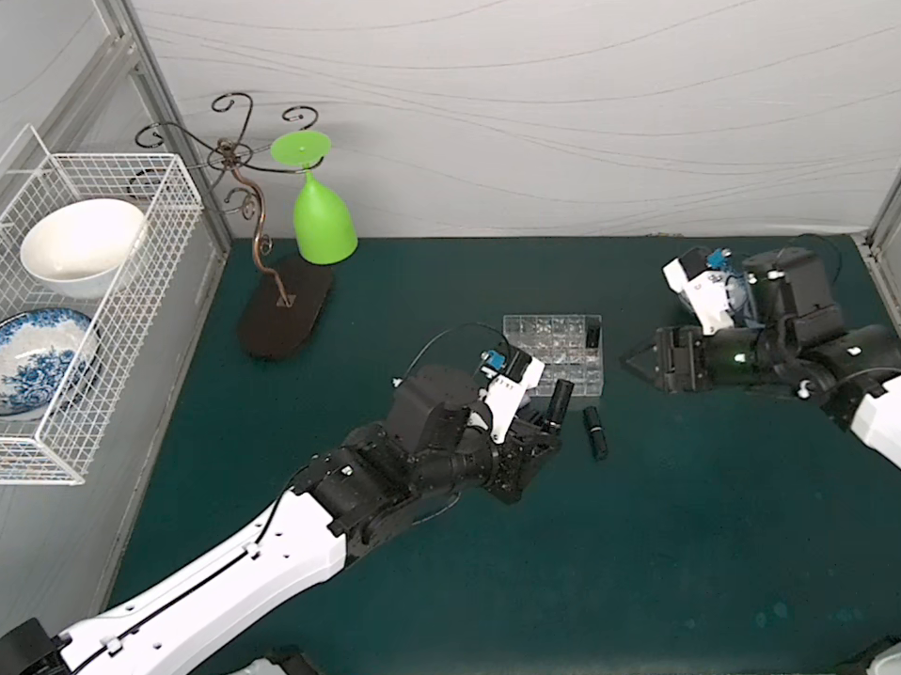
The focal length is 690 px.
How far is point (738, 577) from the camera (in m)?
0.868
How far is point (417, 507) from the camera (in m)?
0.573
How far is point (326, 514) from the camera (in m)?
0.525
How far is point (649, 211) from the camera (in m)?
1.246
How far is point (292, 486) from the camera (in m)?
0.540
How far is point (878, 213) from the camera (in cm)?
124.7
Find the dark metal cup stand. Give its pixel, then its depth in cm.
(279, 321), 110.1 cm
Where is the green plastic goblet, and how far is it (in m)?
(325, 234), 0.944 m
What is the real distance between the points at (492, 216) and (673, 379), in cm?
61.4
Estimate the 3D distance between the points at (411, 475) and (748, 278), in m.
0.347
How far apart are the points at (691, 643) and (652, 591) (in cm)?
7.1
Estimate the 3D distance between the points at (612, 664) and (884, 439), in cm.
44.4
